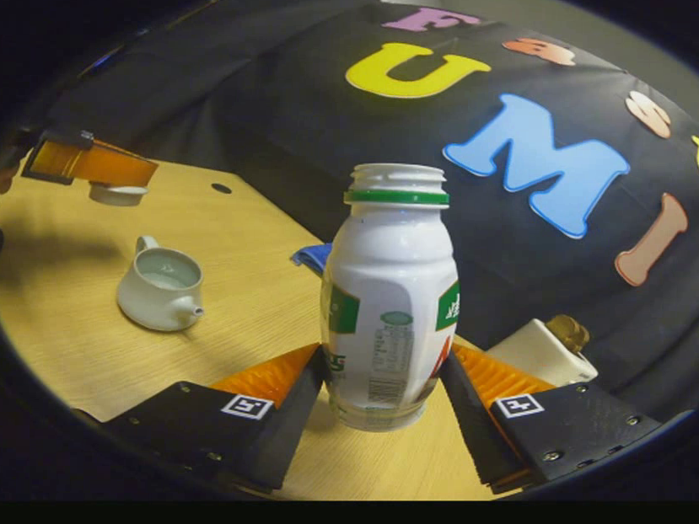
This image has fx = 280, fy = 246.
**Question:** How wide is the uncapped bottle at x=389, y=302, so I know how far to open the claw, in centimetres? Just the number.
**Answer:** 5.6

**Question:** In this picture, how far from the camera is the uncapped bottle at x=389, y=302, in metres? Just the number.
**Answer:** 0.098

